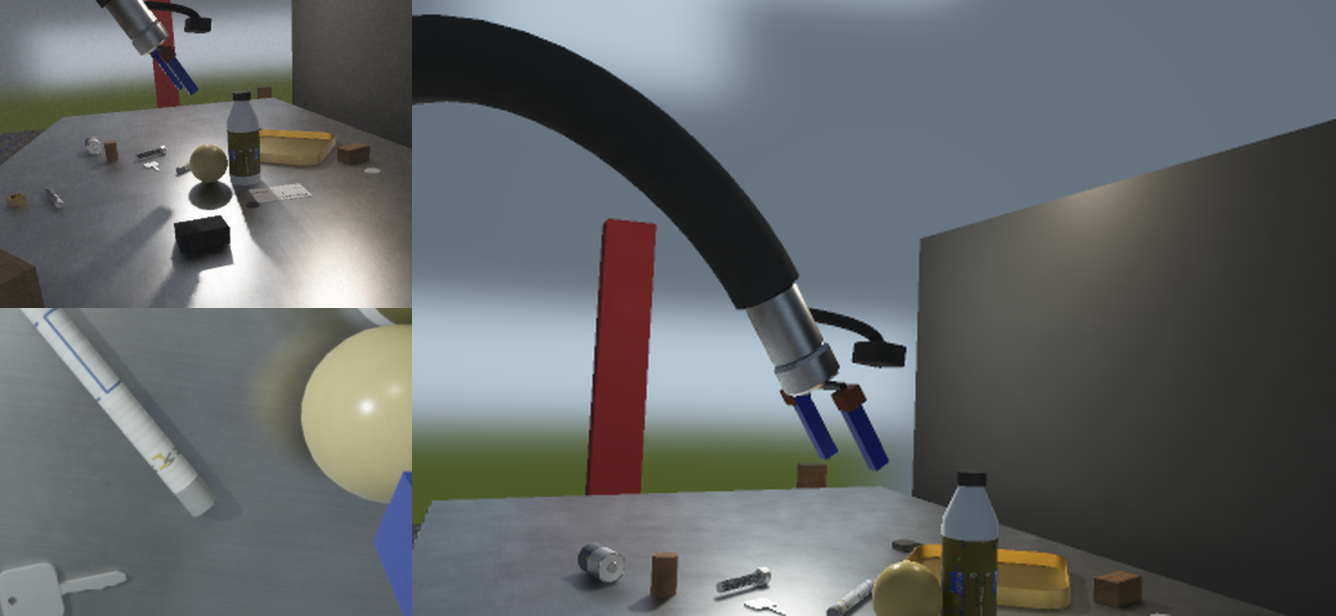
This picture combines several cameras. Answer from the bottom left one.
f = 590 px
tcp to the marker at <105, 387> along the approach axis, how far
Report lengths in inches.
about 4.8 inches

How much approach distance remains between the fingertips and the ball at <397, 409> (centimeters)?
about 7.8 centimeters

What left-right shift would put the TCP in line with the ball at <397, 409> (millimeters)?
right by 87 millimeters

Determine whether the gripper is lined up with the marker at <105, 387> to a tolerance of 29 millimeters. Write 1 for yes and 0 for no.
0

